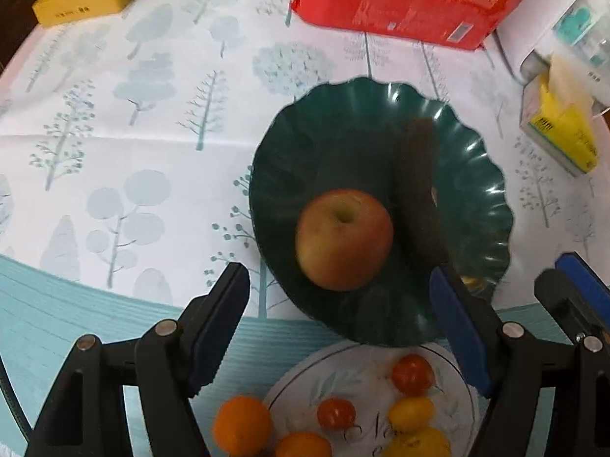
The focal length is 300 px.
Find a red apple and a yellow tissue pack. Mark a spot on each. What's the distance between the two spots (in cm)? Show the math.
Red apple: at (344, 228), depth ≈ 18.0 cm
Yellow tissue pack: at (557, 109), depth ≈ 31.6 cm
Gap in the image plane ≈ 32.1 cm
Depth gap = 31.6 - 18.0 = 13.6 cm
Straight-line distance = sqrt(gap in the image plane^2 + depth gap^2) = sqrt(32.1^2 + 13.6^2) = 34.9 cm
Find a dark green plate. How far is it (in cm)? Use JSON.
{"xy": [333, 138], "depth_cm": 26.6}
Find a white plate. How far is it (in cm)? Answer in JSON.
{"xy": [350, 370], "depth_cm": 20.2}
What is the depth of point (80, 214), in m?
0.19
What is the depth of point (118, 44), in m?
0.26
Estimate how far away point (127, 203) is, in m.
0.21
